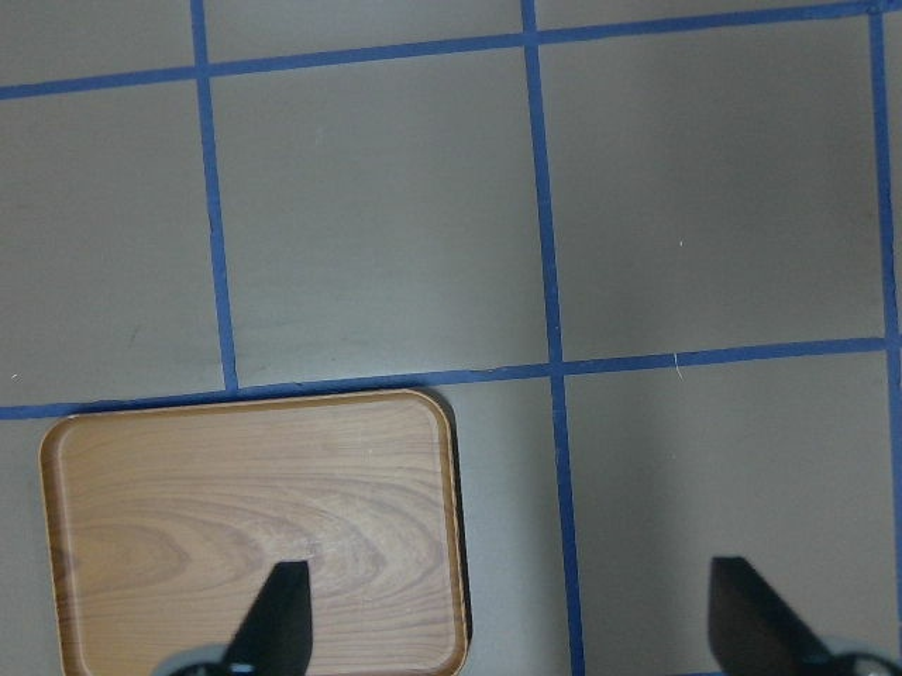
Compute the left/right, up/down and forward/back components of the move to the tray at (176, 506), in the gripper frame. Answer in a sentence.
Go 224 mm to the left, 104 mm down and 326 mm forward.

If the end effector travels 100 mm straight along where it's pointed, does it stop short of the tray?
yes

